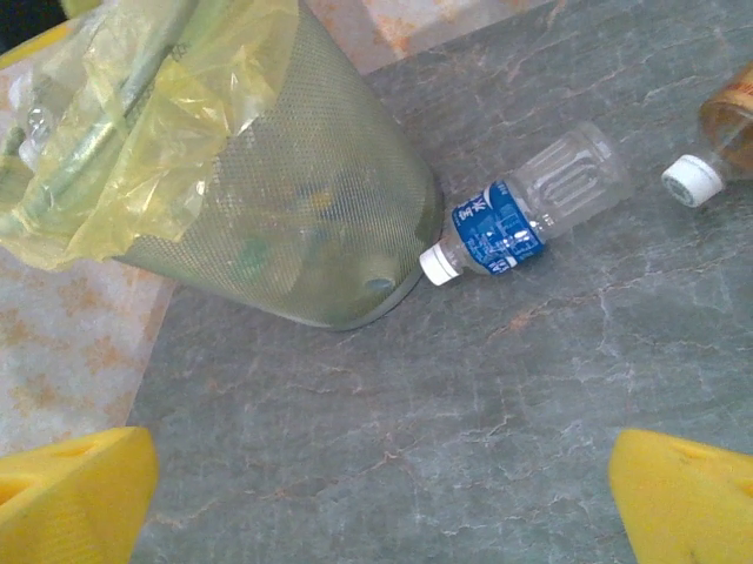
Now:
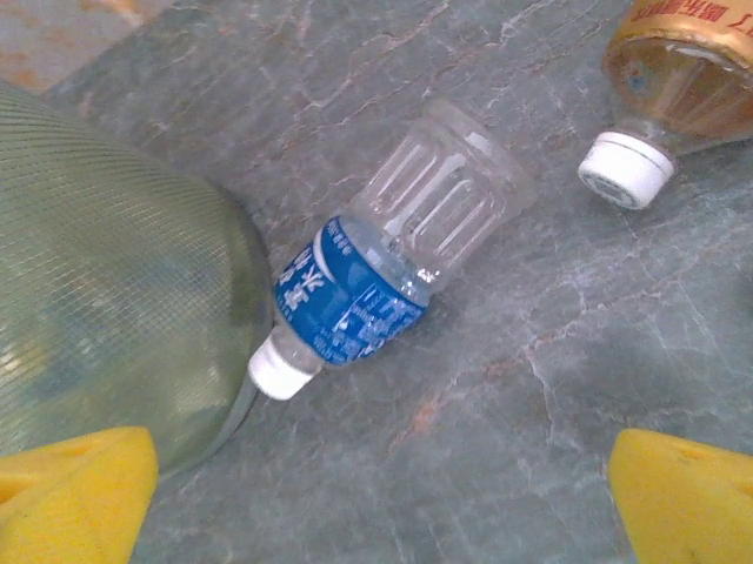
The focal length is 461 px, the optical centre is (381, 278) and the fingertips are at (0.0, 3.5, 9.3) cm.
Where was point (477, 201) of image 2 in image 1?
[590, 178]
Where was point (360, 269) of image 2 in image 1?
[509, 204]
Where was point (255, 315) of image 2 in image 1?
[428, 239]
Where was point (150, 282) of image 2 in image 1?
[382, 193]
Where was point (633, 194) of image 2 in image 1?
[691, 194]
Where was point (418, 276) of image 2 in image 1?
[543, 218]
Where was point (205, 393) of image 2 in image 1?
[387, 267]
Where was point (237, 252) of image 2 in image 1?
[429, 197]
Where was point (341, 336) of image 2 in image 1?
[486, 240]
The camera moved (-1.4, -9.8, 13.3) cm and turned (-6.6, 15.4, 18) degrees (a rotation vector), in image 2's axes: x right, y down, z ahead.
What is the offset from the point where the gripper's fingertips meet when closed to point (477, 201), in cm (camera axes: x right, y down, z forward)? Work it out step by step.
In image 1: (590, 178)
Lens distortion: small
With the camera's turn undone = (590, 178) rotated by (6.6, -15.4, -18) degrees = (414, 91)
Shift in y = 91 - 201 = -110 px
Pixels from centre = 91 - 278 = -187 px
Depth = (focal length * move down - pixels from centre * move ahead) / shift = (461 * (-9.8) - (-187) * 13.3) / (-110) = (-4517.8 - (-2487.1)) / (-110) = -2030.7 / (-110) = 18.5 cm
Right of the camera = (x - centre x) * depth / focal length = (477 - 381) * 18.5 / 461 = 3.9 cm
Down from the camera = (y - centre y) * depth / focal length = (201 - 278) * 18.5 / 461 = -3.1 cm
From the fingertips = (right, down, depth) - fingertips = (3.9, -3.1, 18.5) - (0.0, 3.5, 9.3) = (3.9, -6.6, 9.2) cm
Between the fingers? no
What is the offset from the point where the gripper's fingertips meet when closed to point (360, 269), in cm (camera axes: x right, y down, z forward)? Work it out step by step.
In image 1: (509, 204)
Lens distortion: small
With the camera's turn undone = (509, 204) rotated by (6.6, -15.4, -18) degrees = (348, 135)
Shift in y = 135 - 269 = -134 px
Pixels from centre = 135 - 278 = -143 px
Depth = (focal length * move down - pixels from centre * move ahead) / shift = (461 * (-9.8) - (-143) * 13.3) / (-134) = (-4517.8 - (-1901.9)) / (-134) = -2615.9 / (-134) = 19.5 cm
Right of the camera = (x - centre x) * depth / focal length = (360 - 381) * 19.5 / 461 = -0.9 cm
Down from the camera = (y - centre y) * depth / focal length = (269 - 278) * 19.5 / 461 = -0.4 cm
From the fingertips = (right, down, depth) - fingertips = (-0.9, -0.4, 19.5) - (0.0, 3.5, 9.3) = (-0.9, -3.9, 10.2) cm
Between the fingers? no
